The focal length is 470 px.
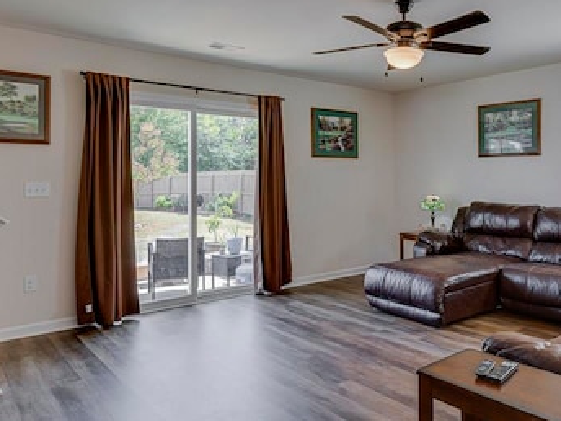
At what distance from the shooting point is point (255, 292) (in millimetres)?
5374

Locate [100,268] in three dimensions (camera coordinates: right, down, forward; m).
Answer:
(-1.54, 0.49, 4.36)

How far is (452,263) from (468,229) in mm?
1069

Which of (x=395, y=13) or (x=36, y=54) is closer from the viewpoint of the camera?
(x=395, y=13)

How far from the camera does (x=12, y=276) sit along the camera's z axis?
4.17 meters

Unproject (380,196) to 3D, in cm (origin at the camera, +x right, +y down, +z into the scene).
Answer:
(145, -21, 660)

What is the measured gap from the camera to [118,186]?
443 centimetres

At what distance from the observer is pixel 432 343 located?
3559mm

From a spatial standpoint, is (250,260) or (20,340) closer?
(20,340)

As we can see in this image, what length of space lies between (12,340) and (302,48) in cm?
347

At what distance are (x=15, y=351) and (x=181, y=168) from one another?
6.76 feet

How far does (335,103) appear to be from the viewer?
599cm

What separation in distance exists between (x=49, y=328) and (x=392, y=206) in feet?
14.6

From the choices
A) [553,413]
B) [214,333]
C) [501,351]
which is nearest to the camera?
[553,413]

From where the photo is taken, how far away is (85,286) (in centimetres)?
432

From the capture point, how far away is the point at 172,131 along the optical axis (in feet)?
15.9

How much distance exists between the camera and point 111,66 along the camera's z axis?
4490 millimetres

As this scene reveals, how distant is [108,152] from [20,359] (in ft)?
5.76

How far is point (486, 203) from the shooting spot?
17.4ft

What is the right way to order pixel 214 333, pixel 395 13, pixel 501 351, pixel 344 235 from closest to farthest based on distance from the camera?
pixel 501 351 < pixel 395 13 < pixel 214 333 < pixel 344 235

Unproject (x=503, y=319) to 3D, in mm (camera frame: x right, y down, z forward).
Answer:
(2023, 977, 4114)

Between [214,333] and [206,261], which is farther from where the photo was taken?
[206,261]

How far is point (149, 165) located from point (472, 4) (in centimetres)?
320
